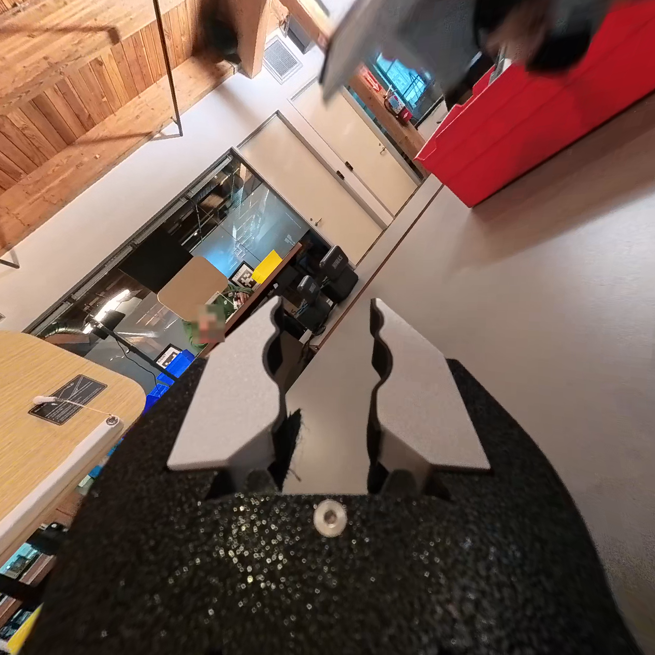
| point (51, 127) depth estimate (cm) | 276.0 |
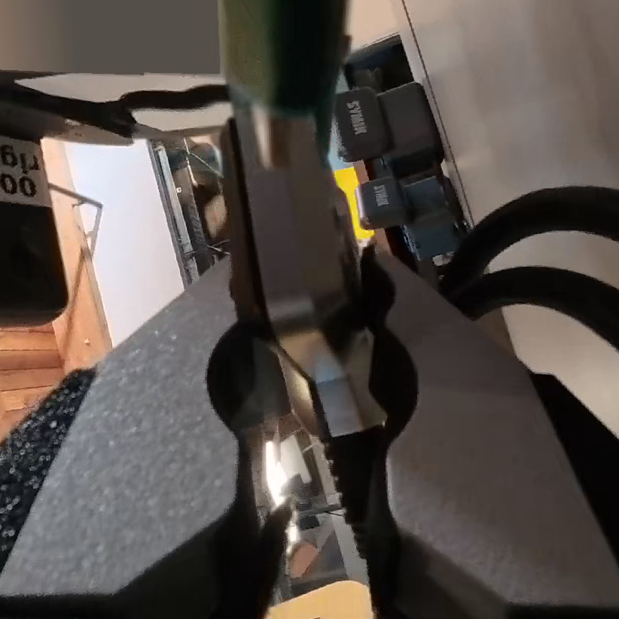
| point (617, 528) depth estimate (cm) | 7.1 |
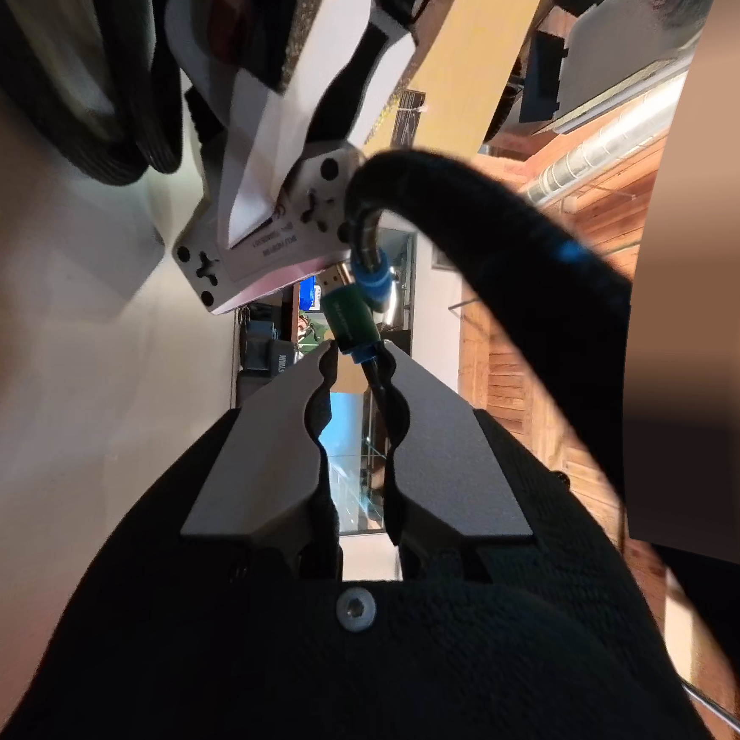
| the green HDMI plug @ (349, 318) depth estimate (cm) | 14.1 |
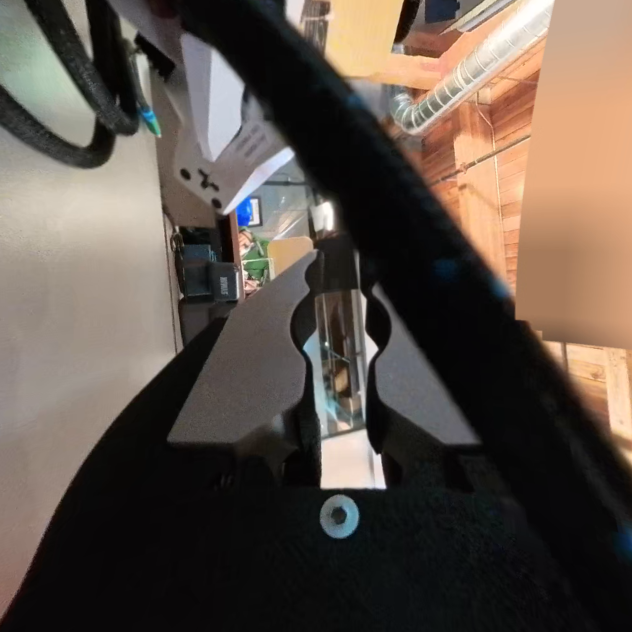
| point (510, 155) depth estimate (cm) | 290.4 |
